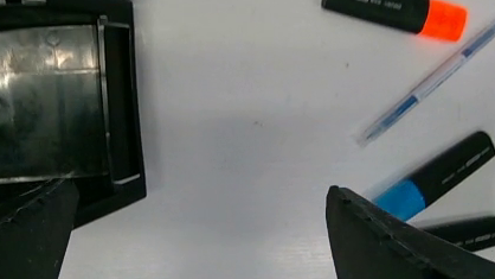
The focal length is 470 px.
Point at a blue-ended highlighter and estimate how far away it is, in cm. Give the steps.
Position in the image: (447, 171)
Edge pixels: (427, 163), (447, 192)
Span in the image = sqrt((447 - 427)^2 + (192 - 163)^2) = 35 px
Physical span: about 2.6 cm
Depth = focal length * physical span / span in the image = 470 * 2.6 / 35 = 34.9 cm
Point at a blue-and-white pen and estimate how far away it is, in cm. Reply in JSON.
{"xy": [492, 30], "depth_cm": 35.0}
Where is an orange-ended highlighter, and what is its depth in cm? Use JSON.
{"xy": [418, 14], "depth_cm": 32.1}
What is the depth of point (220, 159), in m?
0.33
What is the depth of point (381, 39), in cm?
33.6
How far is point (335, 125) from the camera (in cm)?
33.8
